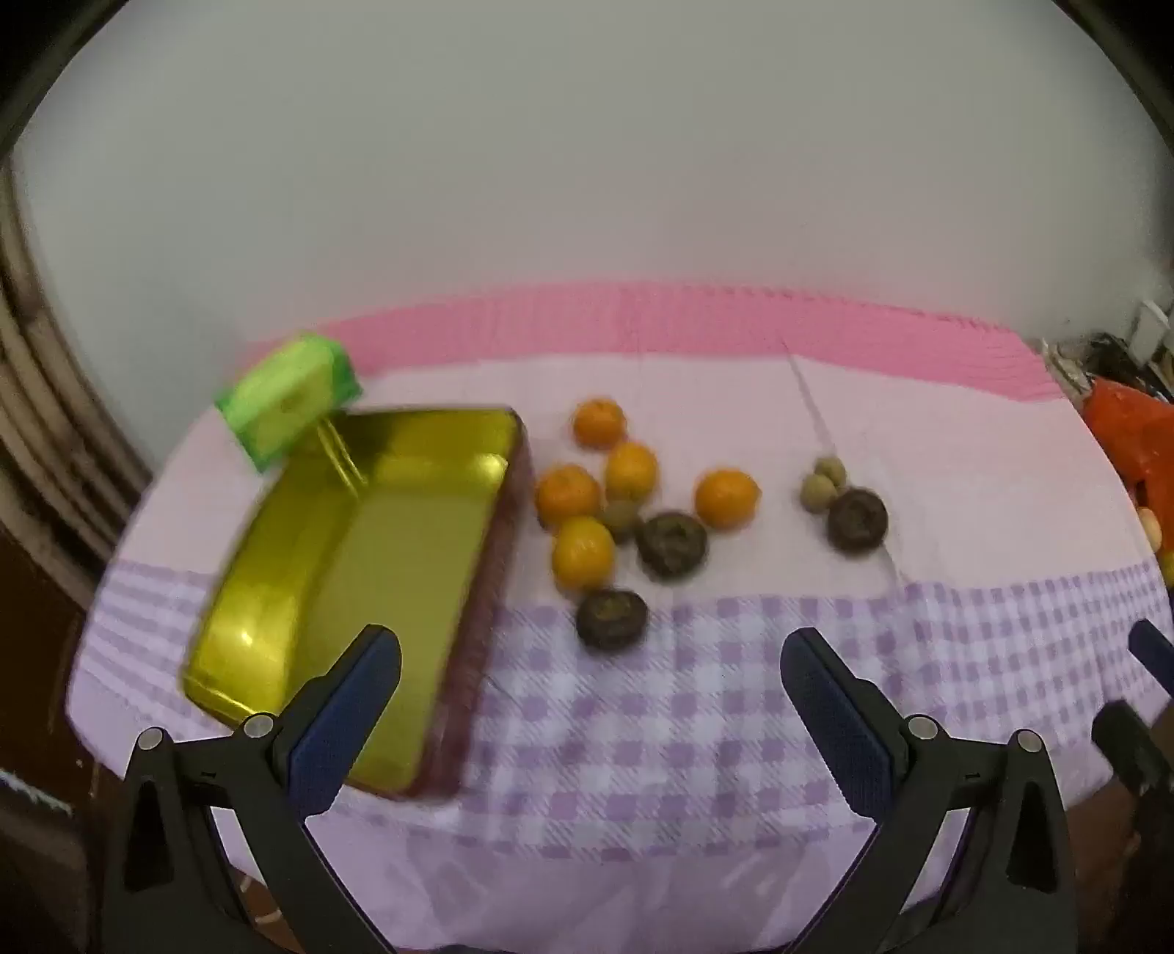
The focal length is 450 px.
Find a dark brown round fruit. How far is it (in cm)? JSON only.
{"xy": [670, 541], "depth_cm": 24.2}
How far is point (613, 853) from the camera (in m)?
0.156
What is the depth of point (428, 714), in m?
0.166
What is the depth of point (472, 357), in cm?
44.1
